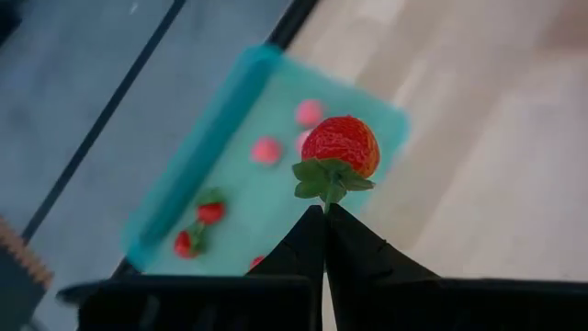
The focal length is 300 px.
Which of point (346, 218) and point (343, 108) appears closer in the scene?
point (346, 218)

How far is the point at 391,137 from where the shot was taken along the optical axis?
0.319m

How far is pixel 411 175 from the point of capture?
1.008 feet

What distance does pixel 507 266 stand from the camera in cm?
26.9

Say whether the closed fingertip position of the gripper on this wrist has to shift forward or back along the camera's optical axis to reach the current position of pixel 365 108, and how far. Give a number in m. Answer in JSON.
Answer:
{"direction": "forward", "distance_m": 0.209}

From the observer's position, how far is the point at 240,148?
0.362 metres

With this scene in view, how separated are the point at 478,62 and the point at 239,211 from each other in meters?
0.309

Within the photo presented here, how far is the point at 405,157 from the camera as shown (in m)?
0.312

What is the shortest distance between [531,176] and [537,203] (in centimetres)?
2.5

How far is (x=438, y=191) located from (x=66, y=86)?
2.127 m

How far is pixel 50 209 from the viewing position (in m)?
1.554

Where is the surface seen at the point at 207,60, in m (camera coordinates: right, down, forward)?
(-0.451, -0.551, 1.498)

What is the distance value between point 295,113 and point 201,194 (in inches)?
5.89

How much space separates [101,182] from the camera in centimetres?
148.7

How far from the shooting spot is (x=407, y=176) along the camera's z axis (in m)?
0.308

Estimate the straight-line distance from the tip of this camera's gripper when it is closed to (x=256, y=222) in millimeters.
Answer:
238

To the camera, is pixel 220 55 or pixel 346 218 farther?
pixel 220 55

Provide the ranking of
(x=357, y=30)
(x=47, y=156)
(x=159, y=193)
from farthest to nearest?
(x=47, y=156)
(x=357, y=30)
(x=159, y=193)

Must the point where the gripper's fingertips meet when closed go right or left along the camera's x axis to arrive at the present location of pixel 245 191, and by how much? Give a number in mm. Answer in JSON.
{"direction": "left", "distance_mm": 69}

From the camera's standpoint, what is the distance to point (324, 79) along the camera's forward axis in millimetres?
300

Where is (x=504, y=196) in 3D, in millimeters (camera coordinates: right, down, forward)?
(199, 26, 282)

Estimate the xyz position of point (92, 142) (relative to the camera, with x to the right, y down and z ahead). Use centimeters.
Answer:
(-107.8, -14.0, 155.7)

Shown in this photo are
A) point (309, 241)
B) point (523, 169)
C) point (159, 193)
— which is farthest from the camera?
point (159, 193)

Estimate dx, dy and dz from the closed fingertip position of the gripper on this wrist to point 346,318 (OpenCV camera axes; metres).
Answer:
(0.003, 0.019, -0.033)

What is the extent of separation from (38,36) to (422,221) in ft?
8.458

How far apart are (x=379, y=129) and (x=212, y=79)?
1.308 metres

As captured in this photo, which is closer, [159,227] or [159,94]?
[159,227]
